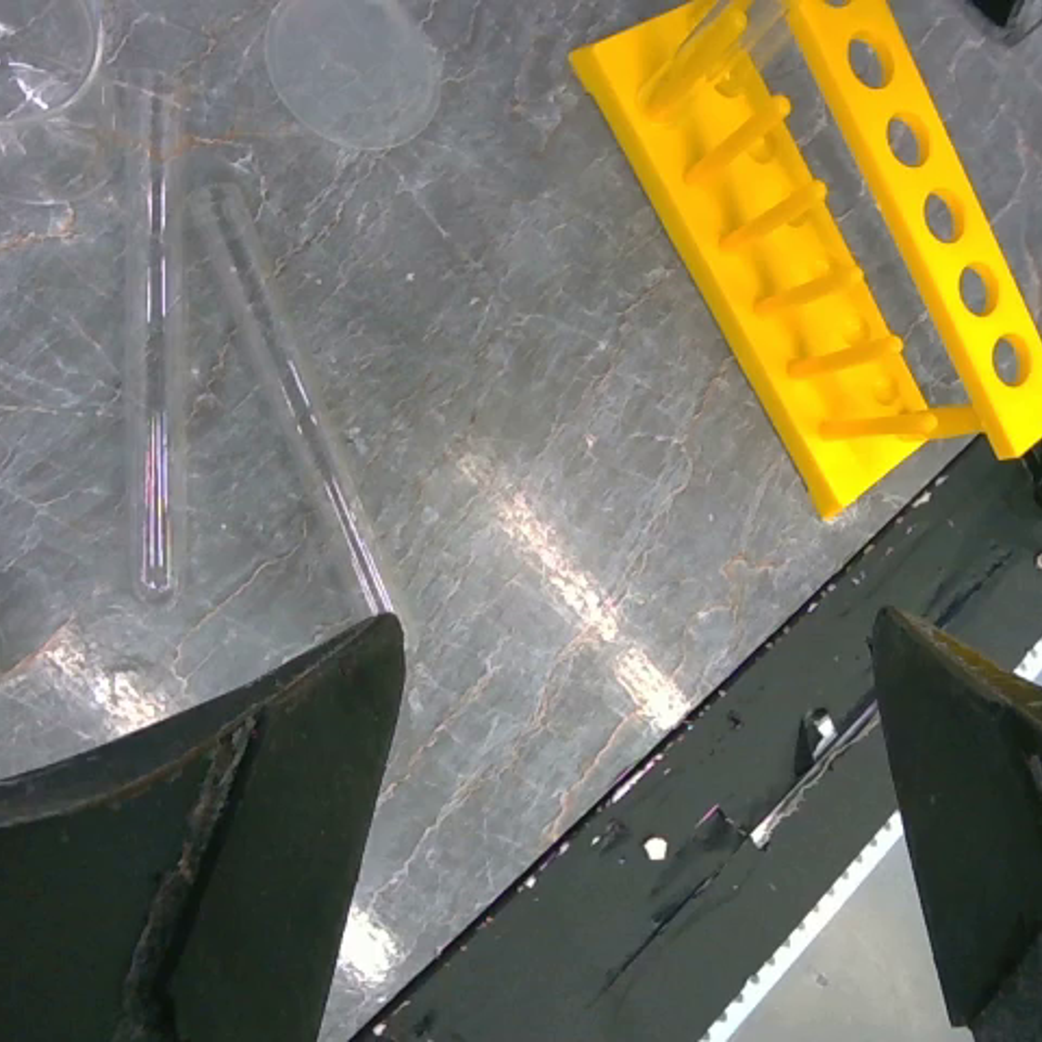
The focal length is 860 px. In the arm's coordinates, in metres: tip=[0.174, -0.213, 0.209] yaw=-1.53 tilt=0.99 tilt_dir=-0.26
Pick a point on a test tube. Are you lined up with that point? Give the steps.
Test tube: at (153, 378)
Spot straight below the gripper: (430, 596)
Offset right in the image ≈ -0.097 m
Offset up in the image ≈ 0.078 m
Image right, in the arm's axes = (cos(yaw), sin(yaw)) = (cos(-1.53), sin(-1.53)) = (0.041, -0.999)
Image up, in the arm's axes = (-sin(yaw), cos(yaw)) = (0.999, 0.041)
Move = offset right * image right + offset up * image up = -0.097 * (0.041, -0.999) + 0.078 * (0.999, 0.041) = (0.074, 0.100) m
New position = tip + move = (0.174, -0.213) + (0.074, 0.100) = (0.248, -0.113) m
Length of the move = sqrt(0.074^2 + 0.100^2) = 0.124 m
Lined up (within 0.02 m)? 0.124 >= 0.02, so no
